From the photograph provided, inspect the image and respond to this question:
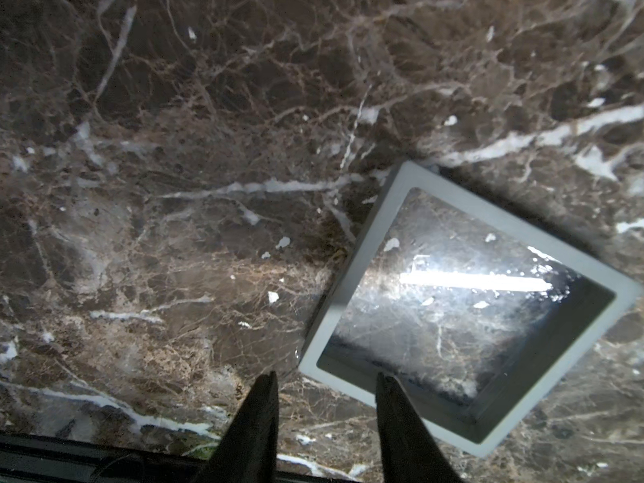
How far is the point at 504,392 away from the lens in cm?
13.7

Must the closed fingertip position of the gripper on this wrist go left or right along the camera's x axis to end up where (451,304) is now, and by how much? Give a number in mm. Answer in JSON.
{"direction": "right", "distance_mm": 63}

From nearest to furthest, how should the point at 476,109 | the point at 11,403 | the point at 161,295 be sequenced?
the point at 476,109
the point at 161,295
the point at 11,403

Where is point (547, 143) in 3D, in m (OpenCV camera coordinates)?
(0.095, -0.039, 0.108)

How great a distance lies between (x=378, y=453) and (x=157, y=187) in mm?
198

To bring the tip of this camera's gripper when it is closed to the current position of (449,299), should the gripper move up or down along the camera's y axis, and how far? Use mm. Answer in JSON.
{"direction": "up", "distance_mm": 21}

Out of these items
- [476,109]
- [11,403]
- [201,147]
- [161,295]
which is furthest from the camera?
[11,403]

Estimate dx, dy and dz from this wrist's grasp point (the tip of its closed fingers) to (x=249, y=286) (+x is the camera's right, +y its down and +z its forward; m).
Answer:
(-0.043, -0.025, 0.054)

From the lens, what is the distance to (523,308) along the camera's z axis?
13.3cm

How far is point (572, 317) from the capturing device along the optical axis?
0.12 m

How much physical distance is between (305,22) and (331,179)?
60mm

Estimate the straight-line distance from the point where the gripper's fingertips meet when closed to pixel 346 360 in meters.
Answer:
0.06

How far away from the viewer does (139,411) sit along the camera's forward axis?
0.637 feet

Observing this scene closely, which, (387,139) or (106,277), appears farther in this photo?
(106,277)

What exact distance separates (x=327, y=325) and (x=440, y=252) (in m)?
0.06

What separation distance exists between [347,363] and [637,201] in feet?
0.49

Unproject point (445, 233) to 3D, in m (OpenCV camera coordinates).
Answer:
(0.059, -0.004, 0.126)

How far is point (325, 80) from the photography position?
0.11 metres

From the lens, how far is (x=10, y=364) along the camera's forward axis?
7.71 inches

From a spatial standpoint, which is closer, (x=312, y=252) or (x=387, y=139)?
(x=387, y=139)

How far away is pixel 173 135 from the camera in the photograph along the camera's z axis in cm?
13.0

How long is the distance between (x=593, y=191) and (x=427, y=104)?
81 millimetres

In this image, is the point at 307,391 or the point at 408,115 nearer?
the point at 408,115

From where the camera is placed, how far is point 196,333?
16.6cm

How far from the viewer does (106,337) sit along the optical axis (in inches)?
6.93

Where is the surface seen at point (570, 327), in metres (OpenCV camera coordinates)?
(0.113, 0.036, 0.119)

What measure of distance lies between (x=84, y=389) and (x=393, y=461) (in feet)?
0.71
